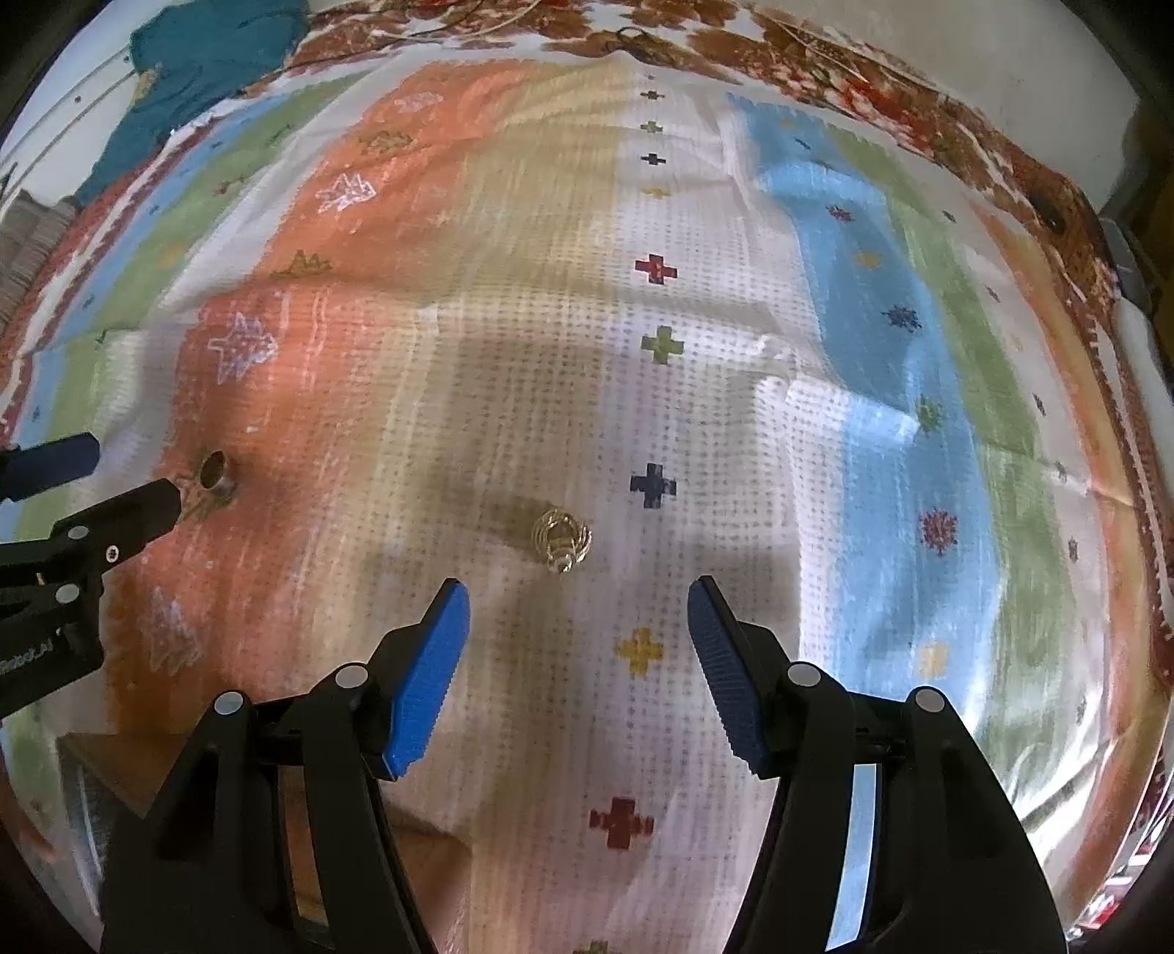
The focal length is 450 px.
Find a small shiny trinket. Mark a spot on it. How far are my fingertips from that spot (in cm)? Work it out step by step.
Where the fingertips would meet: pixel (589, 604), depth ≈ 12.9 cm
Small shiny trinket: pixel (560, 538), depth ≈ 14.7 cm
Forward = object depth - fingertip depth = 14.7 - 12.9 = 1.8 cm
Right of the fingertips ≈ -1.0 cm
Down from the fingertips ≈ -1.7 cm
Distance = sqrt(forward^2 + right^2 + down^2) = sqrt(1.8^2 + (-1.0)^2 + (-1.7)^2) = 2.7 cm
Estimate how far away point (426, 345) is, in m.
0.168
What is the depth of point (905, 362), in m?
0.179
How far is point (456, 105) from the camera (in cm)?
25.0
